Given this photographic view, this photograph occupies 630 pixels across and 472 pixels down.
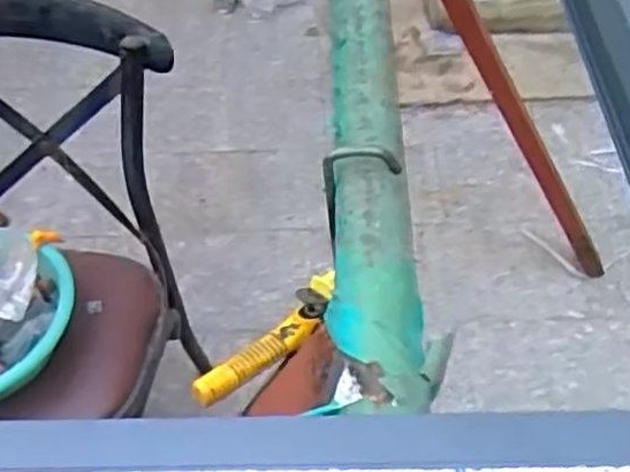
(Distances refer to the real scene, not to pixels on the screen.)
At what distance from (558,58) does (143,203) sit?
1.496 meters

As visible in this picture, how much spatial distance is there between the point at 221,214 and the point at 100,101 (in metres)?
0.829

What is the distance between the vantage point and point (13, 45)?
2317 mm

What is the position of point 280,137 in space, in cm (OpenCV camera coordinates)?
(-9.4, -26.7, 208.7)

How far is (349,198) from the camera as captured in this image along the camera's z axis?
52.6 cm

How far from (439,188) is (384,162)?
145.7 cm

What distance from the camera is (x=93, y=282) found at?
4.148ft

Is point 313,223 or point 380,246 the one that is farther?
point 313,223

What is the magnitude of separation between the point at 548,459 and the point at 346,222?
237 millimetres

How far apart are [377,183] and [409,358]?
0.136 m

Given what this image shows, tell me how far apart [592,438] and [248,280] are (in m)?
1.510

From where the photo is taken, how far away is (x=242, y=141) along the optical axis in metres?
2.102

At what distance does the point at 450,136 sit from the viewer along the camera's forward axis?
2.111 m

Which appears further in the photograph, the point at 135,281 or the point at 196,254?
the point at 196,254

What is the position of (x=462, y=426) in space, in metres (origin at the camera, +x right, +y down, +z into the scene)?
(0.062, 0.080, 0.323)

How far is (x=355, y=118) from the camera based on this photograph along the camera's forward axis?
23.03 inches

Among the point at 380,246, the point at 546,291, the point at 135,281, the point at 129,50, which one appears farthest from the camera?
the point at 546,291

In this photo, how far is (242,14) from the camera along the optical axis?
2.431 meters

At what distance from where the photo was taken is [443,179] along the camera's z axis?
77.54 inches

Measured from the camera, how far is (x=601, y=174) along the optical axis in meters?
2.037

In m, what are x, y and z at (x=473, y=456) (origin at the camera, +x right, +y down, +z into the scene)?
(0.066, 0.091, 0.315)

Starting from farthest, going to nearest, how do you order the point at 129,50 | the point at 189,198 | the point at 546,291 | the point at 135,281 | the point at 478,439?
1. the point at 189,198
2. the point at 546,291
3. the point at 135,281
4. the point at 129,50
5. the point at 478,439

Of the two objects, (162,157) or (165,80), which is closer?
(162,157)
